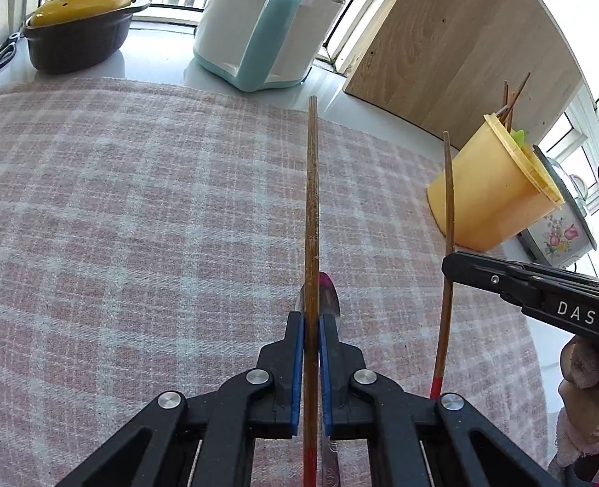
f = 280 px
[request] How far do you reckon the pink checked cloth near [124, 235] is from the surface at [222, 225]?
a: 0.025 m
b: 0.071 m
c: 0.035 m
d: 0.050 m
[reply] b: 0.071 m
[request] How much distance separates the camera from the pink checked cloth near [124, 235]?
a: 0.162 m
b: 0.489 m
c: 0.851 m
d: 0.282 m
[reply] a: 0.162 m
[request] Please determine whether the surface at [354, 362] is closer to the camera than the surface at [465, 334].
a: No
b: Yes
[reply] b: Yes
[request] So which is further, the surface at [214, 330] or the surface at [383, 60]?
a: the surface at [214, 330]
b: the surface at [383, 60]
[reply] b: the surface at [383, 60]
